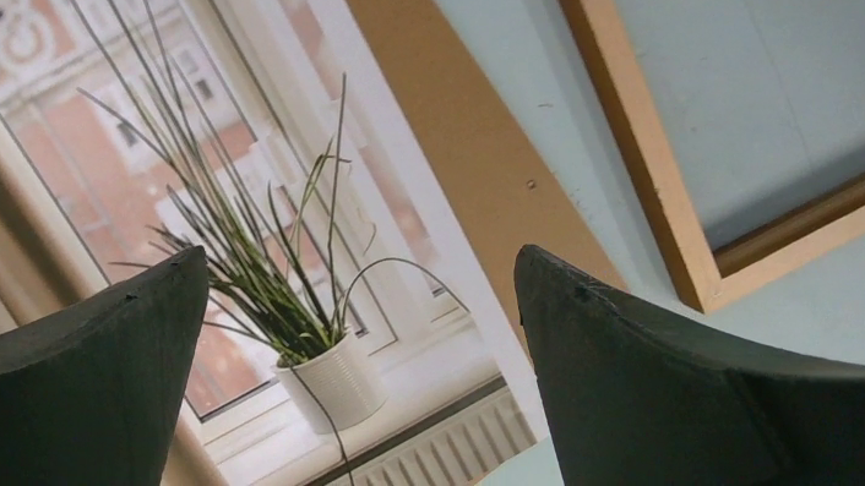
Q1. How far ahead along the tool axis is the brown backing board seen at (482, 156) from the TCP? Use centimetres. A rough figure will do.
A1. 11

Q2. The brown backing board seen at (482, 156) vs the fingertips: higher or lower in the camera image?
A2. Higher.

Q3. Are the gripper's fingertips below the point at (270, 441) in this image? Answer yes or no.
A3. No.

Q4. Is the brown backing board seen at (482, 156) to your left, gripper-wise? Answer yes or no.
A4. No.

